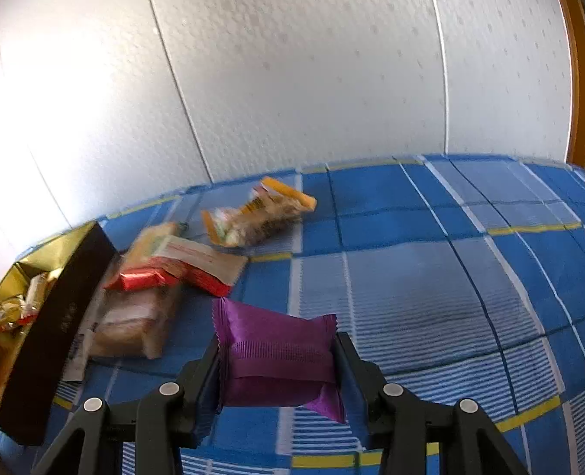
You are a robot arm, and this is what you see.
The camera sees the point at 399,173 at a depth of 30.3 centimetres.
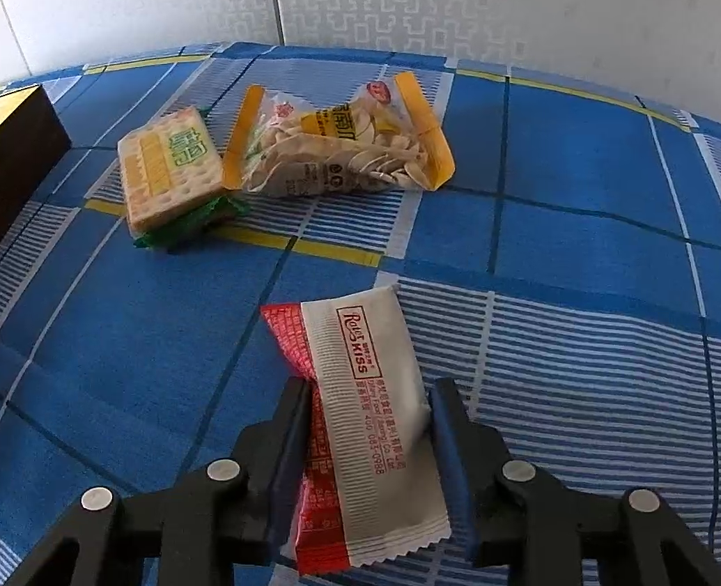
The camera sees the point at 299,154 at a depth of 16.7 centimetres.
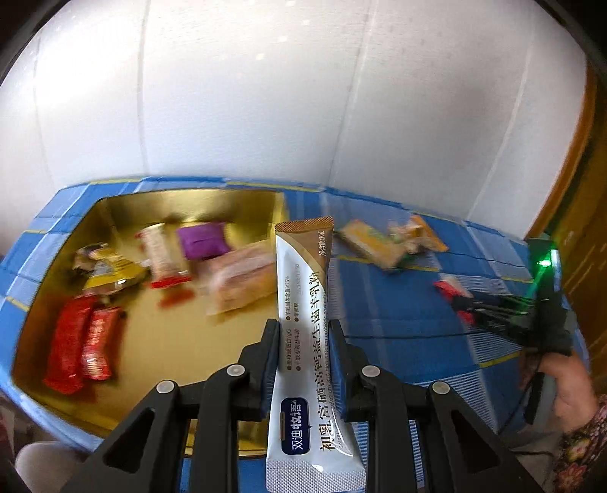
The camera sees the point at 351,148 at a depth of 40.4 centimetres.
